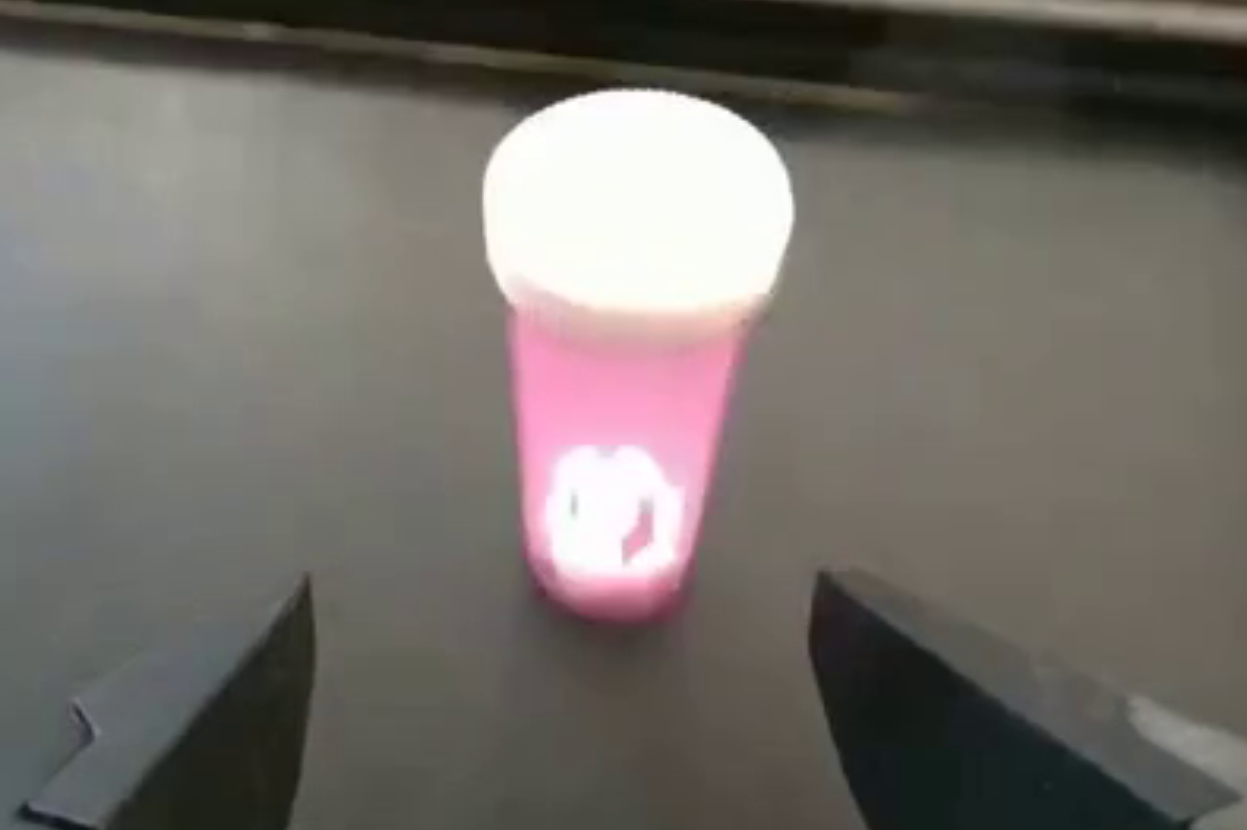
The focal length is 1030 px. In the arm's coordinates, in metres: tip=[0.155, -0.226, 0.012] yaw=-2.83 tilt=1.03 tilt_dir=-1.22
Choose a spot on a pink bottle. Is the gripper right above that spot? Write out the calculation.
Pink bottle: at (639, 184)
Going straight down, the gripper lands at: (589, 705)
Offset right in the image ≈ 0.006 m
Offset up in the image ≈ 0.021 m
Image right, in the arm's axes = (cos(yaw), sin(yaw)) = (cos(-2.83), sin(-2.83)) = (-0.952, -0.307)
Image up, in the arm's axes = (-sin(yaw), cos(yaw)) = (0.307, -0.952)
Move = offset right · image right + offset up · image up = 0.006 · (-0.952, -0.307) + 0.021 · (0.307, -0.952) = (0.001, -0.022) m
New position = tip + move = (0.155, -0.226) + (0.001, -0.022) = (0.156, -0.248) m
Length of the move = √(0.001² + (-0.022)²) = 0.022 m
Lined up (within 0.02 m)? 0.022 ≥ 0.02, so no
